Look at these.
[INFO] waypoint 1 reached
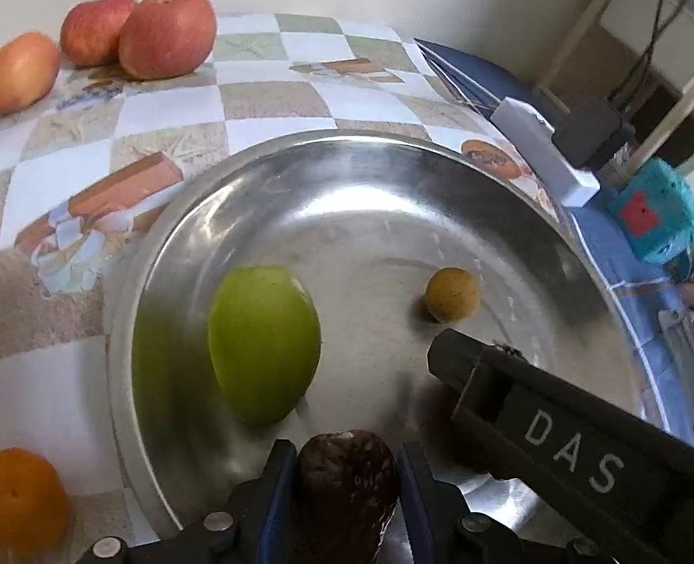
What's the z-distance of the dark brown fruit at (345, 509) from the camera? About 9.3 cm
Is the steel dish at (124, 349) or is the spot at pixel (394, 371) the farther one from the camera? The spot at pixel (394, 371)
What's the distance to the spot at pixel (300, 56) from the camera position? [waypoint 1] About 29.8 cm
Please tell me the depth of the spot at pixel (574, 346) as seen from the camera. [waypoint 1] About 17.8 cm
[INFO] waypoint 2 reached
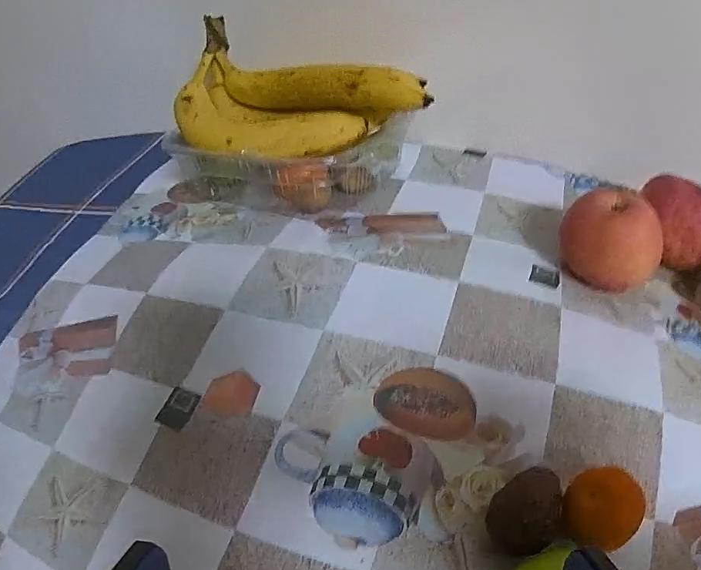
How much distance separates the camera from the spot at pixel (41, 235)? About 40.3 cm
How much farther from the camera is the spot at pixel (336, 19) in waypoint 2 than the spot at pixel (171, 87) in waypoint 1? 16.4 cm
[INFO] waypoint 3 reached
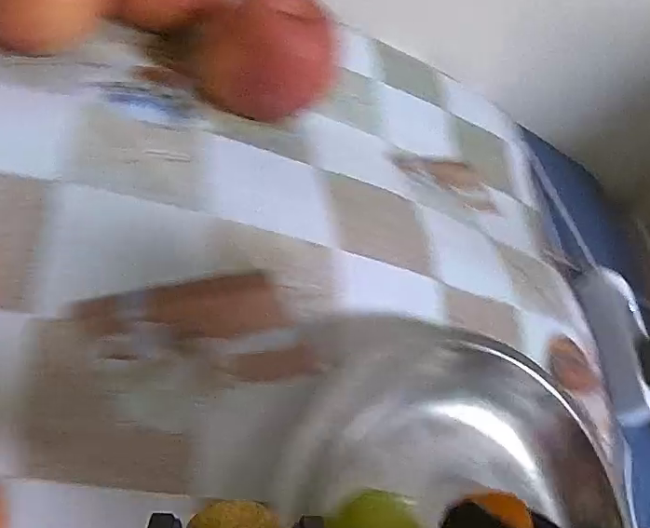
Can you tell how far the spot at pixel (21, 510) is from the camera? About 15.2 cm
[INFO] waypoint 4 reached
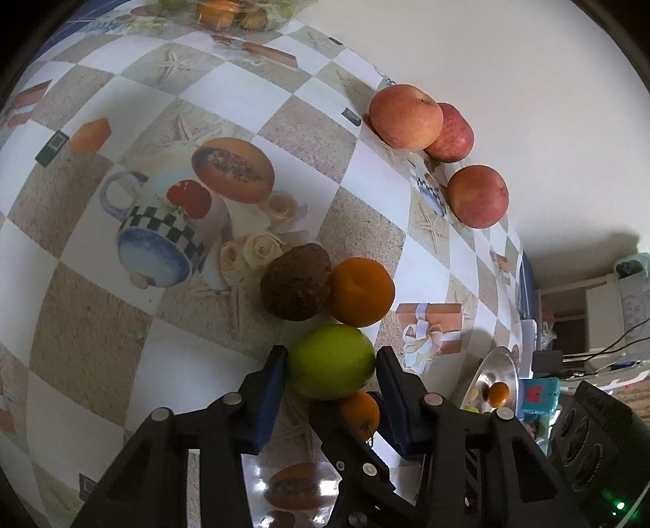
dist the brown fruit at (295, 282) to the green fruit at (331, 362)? About 3.8 cm
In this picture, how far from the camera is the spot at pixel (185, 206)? About 11.0 cm
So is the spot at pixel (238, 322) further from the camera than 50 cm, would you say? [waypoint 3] No
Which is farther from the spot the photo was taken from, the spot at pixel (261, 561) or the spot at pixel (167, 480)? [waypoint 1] The spot at pixel (167, 480)
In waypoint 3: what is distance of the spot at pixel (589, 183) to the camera About 58.9 cm
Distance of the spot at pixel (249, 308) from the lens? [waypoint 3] About 23.8 cm
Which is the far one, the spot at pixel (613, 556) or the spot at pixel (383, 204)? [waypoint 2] The spot at pixel (383, 204)
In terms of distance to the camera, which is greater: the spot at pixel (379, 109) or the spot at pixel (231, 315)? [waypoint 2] The spot at pixel (379, 109)
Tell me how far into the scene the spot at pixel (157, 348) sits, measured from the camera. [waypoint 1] About 10.8 cm
